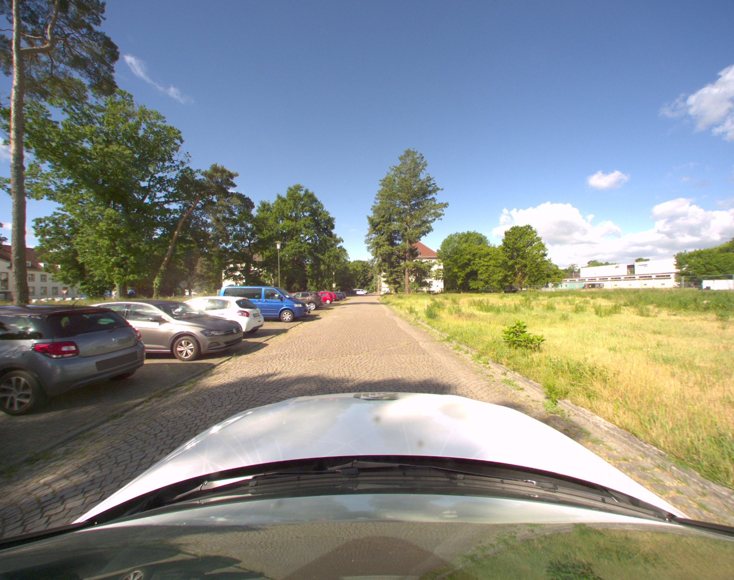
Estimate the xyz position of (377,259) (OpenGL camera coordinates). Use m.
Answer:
(1.07, 6.34, -60.96)

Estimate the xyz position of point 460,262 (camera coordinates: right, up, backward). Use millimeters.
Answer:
(19194, 5529, -59992)

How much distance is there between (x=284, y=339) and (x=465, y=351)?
571cm

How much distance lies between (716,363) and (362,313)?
610 inches

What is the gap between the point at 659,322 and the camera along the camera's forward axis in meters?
9.63

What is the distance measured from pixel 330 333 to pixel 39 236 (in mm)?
66887

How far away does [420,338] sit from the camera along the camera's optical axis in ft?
28.2

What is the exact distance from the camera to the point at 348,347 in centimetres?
728

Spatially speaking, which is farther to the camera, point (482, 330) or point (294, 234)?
point (294, 234)

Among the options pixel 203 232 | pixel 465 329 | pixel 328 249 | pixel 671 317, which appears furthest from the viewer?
pixel 328 249

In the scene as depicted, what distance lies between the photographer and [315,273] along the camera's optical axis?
63.0 metres

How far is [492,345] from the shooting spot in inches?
245

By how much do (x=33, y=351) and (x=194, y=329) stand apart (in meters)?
2.89

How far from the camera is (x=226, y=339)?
6946 mm

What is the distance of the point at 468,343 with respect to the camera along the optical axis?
23.9ft

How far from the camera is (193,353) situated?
6.63 m

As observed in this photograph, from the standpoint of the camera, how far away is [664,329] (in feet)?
28.7

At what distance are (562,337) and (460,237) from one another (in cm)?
7618

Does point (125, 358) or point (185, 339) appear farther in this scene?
point (185, 339)

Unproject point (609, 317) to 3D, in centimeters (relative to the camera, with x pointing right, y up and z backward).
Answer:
(1008, -123, -1168)

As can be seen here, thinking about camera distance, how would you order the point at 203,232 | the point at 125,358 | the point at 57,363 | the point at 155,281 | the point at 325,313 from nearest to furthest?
the point at 57,363 → the point at 125,358 → the point at 325,313 → the point at 155,281 → the point at 203,232

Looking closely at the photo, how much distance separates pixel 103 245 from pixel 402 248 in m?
43.1

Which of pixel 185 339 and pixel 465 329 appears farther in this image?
pixel 465 329
